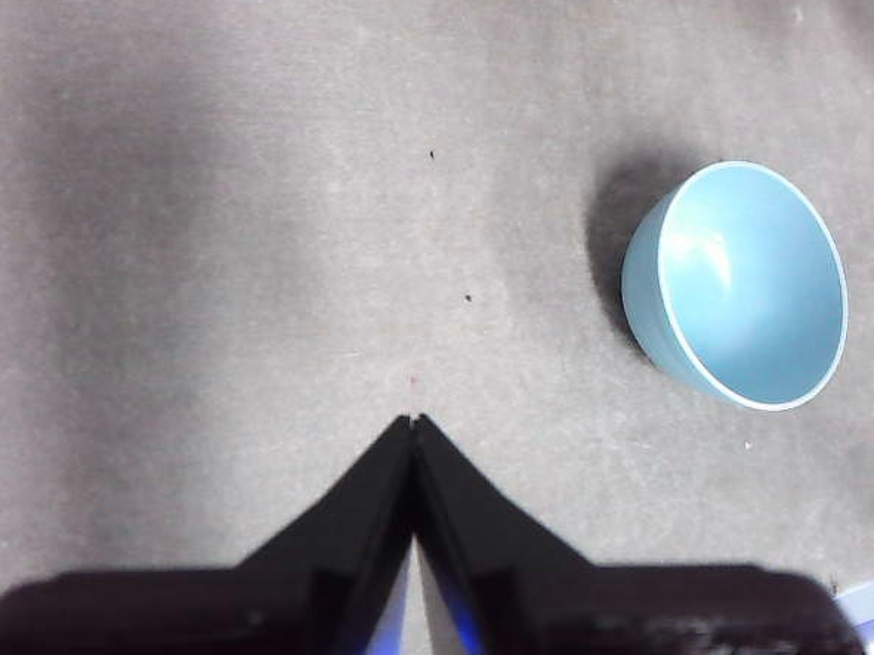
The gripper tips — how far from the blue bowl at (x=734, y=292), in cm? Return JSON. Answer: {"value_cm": 30.2}
